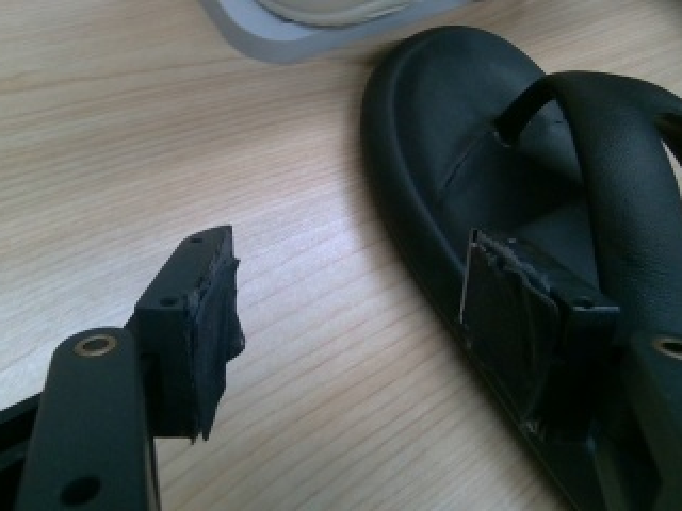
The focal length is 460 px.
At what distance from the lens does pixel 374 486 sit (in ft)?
0.470

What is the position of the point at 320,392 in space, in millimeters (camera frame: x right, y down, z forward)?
(-7, 44, 149)

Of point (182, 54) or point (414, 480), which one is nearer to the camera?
point (414, 480)

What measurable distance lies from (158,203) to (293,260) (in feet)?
0.164

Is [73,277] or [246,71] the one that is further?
[246,71]

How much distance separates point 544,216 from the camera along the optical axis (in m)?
0.188

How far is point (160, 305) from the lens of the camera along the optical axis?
0.072m

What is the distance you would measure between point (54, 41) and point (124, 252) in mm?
89

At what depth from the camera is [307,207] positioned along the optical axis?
0.565 feet

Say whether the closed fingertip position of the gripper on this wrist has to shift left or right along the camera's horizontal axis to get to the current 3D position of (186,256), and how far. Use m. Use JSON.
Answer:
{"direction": "left", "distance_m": 0.031}

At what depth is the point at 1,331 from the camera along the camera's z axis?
0.406 ft

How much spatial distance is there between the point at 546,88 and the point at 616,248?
0.220 ft

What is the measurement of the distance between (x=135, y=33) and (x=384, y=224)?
0.124m

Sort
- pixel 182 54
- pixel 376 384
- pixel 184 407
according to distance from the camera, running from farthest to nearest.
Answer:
pixel 182 54
pixel 376 384
pixel 184 407

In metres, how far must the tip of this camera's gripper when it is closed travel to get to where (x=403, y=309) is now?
0.064

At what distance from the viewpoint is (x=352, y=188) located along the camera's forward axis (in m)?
0.182

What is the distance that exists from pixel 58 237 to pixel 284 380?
84 mm

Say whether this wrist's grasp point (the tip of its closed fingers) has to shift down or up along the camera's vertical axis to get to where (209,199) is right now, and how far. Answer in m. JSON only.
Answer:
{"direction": "up", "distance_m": 0.022}

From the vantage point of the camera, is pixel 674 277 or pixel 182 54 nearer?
pixel 674 277

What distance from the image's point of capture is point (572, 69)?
25.9cm

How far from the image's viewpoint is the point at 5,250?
13.2 centimetres

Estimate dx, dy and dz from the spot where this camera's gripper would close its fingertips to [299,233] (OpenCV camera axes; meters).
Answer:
(-0.016, -0.010, 0.055)

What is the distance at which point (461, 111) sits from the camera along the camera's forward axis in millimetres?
193

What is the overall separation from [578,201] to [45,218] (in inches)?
7.77

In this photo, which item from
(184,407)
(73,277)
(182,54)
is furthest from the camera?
(182,54)

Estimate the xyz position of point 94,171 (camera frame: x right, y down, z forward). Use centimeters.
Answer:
(-8.3, -2.9, 15.0)

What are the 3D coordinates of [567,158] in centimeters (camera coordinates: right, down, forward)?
(9.4, -4.1, 20.1)
